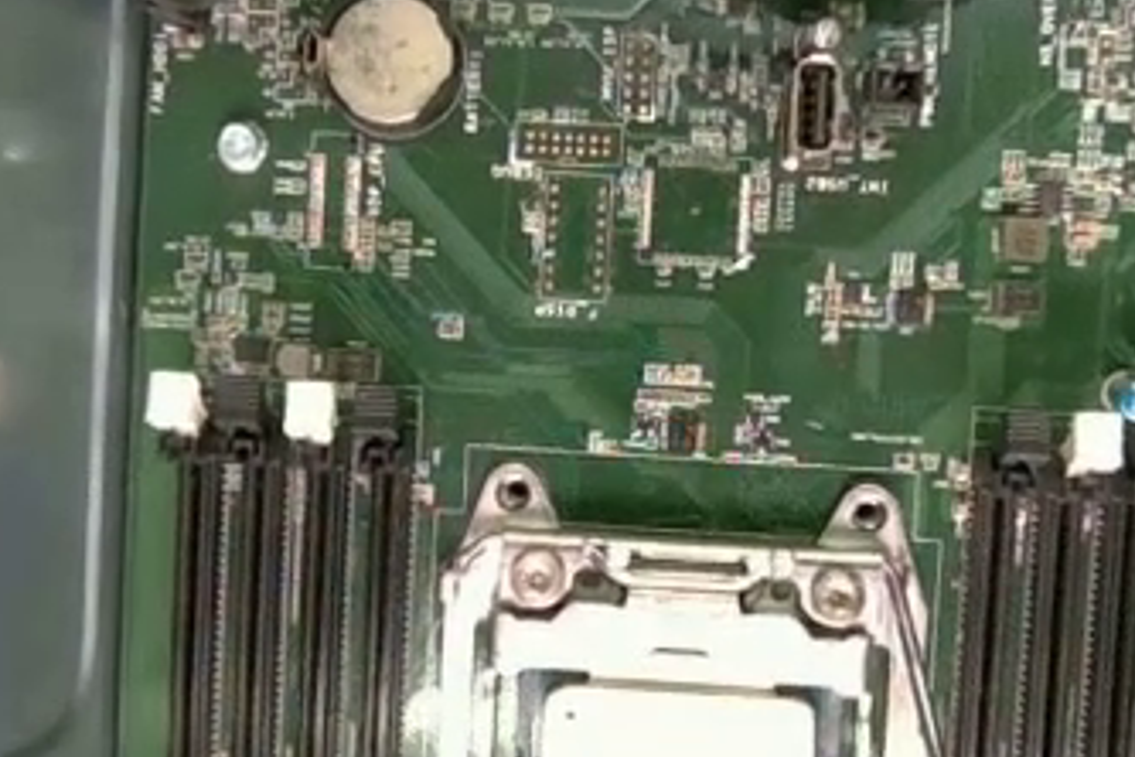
Distance of the cpu cover from the lens?
[A] 8.2 inches
[B] 35.0 inches
[C] 16.9 inches
A
Distance of the coin battery from the lens?
[A] 8.1 inches
[B] 15.4 inches
A
Do you know how wide the coin battery is? (Unit: inches)
0.8 inches
